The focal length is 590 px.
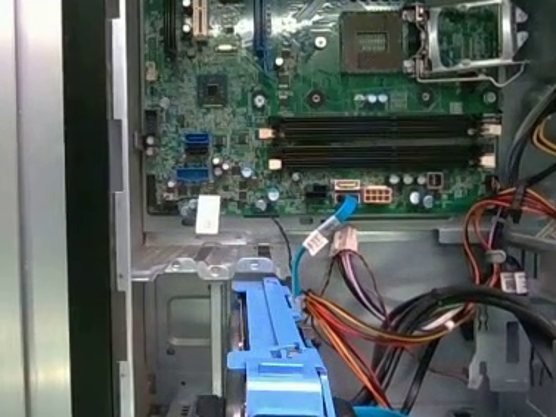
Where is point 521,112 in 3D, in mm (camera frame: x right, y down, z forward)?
(170, -67, 419)

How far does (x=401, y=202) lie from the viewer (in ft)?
1.345

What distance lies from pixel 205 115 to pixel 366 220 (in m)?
0.135

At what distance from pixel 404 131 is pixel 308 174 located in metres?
0.071

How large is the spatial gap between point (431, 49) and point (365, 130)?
7.0 centimetres

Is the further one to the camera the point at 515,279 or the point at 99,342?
the point at 515,279

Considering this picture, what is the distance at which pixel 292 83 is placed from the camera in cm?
40.3

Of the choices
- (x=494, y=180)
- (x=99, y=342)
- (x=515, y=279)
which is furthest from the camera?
(x=494, y=180)

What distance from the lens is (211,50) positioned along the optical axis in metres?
0.400

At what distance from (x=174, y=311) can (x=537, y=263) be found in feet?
0.795

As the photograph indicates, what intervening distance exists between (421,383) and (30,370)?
28.6 centimetres

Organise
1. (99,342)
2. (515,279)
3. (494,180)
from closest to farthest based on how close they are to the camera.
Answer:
(99,342), (515,279), (494,180)

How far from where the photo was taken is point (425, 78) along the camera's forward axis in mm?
405

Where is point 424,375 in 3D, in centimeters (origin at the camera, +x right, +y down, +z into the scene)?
(10.3, 11.8, 42.2)

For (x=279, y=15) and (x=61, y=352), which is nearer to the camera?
(x=279, y=15)

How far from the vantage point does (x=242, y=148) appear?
1.324 feet

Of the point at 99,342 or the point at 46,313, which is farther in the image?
the point at 46,313

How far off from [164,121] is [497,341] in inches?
10.22

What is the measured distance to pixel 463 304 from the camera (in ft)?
1.252

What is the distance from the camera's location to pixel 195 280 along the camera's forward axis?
42.1 cm

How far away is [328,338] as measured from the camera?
365 mm

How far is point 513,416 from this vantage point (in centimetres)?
39.9

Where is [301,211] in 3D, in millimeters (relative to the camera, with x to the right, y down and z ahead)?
(16, 2, 408)
